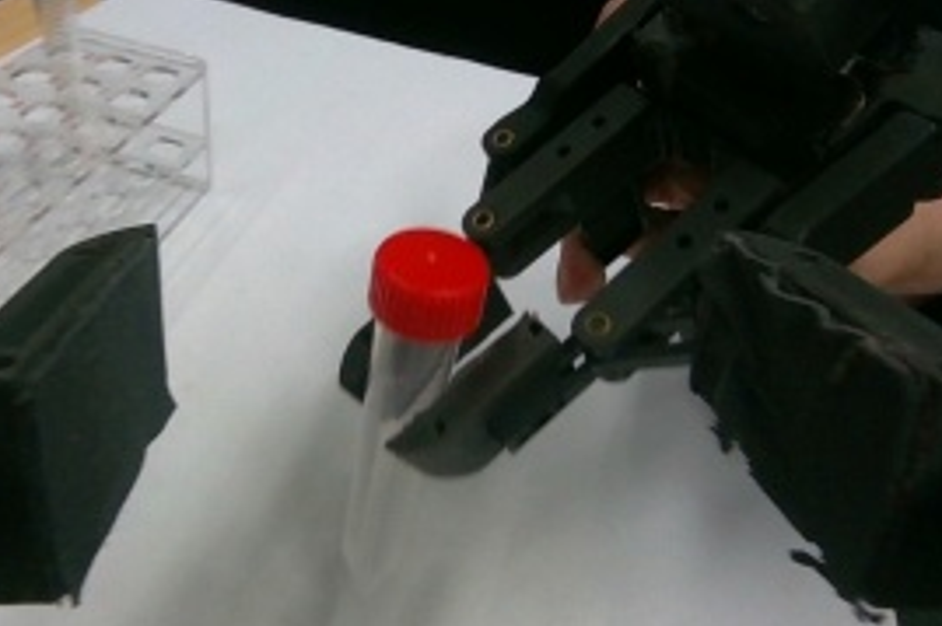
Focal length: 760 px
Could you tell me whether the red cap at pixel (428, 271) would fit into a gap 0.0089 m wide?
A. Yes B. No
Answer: B
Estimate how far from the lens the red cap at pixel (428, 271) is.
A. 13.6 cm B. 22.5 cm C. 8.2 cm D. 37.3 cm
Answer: A
